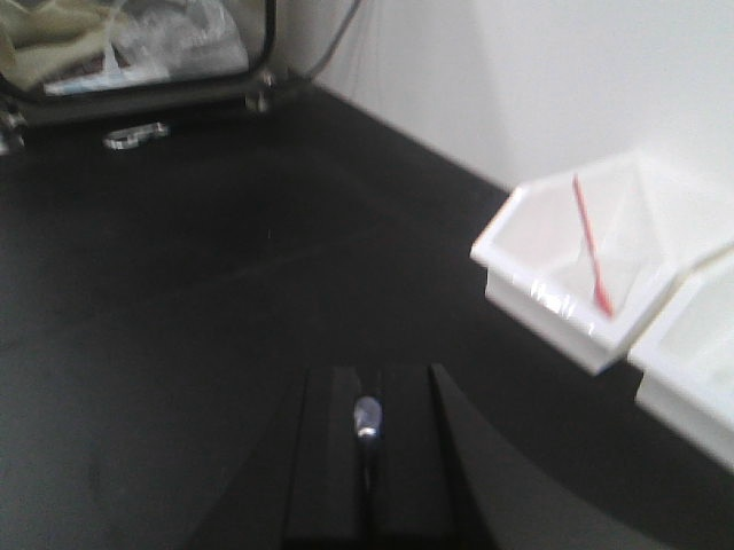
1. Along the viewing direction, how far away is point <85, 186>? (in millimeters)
~734 millimeters
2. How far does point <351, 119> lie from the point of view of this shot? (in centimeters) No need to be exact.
~100 centimeters
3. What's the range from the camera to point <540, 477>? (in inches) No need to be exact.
~3 inches
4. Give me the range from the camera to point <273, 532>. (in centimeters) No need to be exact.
~7 centimeters
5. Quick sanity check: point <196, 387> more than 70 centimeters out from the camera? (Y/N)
N
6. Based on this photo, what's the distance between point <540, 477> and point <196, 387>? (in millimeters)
~416 millimeters
